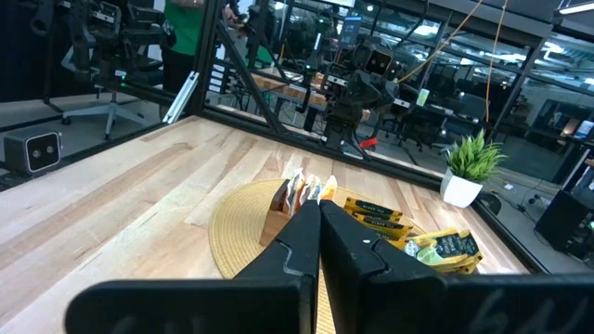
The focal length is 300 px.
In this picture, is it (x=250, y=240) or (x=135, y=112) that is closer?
(x=250, y=240)

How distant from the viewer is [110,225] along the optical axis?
33.0cm

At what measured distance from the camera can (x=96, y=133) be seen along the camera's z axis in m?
2.54

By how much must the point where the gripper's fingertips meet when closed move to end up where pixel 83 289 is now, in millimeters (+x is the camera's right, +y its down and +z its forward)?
(-191, 85, 145)

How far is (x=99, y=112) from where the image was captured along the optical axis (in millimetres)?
2750

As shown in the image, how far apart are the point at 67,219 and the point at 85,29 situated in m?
0.56

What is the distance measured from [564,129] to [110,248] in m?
5.24

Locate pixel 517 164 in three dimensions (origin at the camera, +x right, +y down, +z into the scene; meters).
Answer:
(3.097, -0.037, 4.165)

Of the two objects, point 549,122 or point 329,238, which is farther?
point 549,122

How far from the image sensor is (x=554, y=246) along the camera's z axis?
9.968 feet

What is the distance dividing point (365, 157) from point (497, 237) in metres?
0.33

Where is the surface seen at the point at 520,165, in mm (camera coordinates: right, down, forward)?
(3136, -24, 4164)

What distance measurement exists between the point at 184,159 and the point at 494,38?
14.563 feet

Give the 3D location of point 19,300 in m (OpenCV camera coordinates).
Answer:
(-0.214, 0.103, 0.232)

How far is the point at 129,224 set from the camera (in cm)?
34.1

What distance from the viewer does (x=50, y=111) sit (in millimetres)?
2645

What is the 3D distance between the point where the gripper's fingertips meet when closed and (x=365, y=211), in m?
0.24

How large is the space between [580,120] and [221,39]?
5.01 metres

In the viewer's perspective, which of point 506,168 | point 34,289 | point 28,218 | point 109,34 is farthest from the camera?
point 506,168

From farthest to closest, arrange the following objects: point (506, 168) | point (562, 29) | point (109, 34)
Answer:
point (506, 168), point (562, 29), point (109, 34)

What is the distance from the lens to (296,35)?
3147mm

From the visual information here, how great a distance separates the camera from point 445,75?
392.9cm

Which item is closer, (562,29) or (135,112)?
(135,112)

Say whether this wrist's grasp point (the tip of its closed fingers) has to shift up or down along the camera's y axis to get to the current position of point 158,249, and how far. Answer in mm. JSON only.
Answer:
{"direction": "down", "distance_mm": 69}

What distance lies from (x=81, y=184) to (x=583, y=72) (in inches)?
209.07

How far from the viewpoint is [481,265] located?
474 mm

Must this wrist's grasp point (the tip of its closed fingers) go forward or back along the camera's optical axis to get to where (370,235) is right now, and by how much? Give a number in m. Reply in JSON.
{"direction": "back", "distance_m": 0.033}
